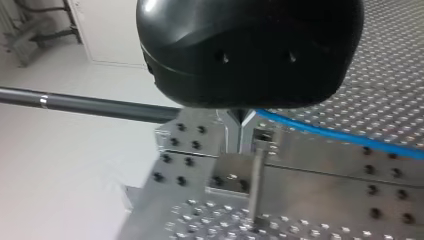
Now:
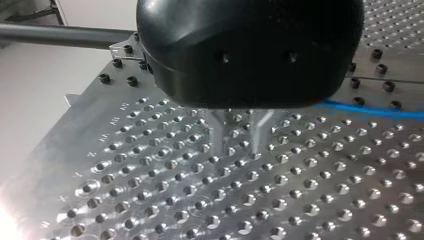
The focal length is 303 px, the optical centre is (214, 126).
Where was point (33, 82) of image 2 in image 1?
hidden
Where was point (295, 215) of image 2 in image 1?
out of view
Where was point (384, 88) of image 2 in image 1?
[398, 196]
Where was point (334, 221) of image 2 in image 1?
out of view
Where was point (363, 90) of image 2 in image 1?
[380, 198]
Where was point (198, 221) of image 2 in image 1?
out of view
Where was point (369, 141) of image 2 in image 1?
out of view
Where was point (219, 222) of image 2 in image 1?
out of view
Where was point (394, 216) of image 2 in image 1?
out of view
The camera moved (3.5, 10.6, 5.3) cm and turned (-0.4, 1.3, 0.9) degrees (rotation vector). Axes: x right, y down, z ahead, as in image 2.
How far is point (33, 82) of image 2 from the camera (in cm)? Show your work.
Match in image 1: hidden, so can't triangulate
Depth by eye ≈ 152.6 cm
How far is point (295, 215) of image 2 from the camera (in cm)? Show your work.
Match in image 1: out of view, so can't triangulate
Depth by eye ≈ 19.1 cm
